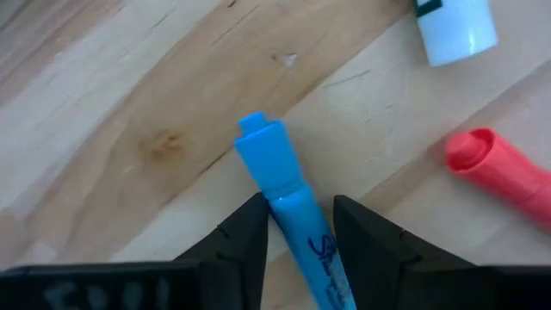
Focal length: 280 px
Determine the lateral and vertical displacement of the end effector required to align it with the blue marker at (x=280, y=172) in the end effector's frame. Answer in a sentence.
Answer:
The lateral and vertical move bringing the gripper in line with the blue marker at (x=280, y=172) is 1cm to the left and 2cm up.
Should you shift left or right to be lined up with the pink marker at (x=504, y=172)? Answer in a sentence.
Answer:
The side of the gripper that the pink marker at (x=504, y=172) is on is the right.
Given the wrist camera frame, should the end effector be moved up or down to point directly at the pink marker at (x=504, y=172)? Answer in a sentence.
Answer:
To line up on the pink marker at (x=504, y=172), the camera view shows the gripper should go up.
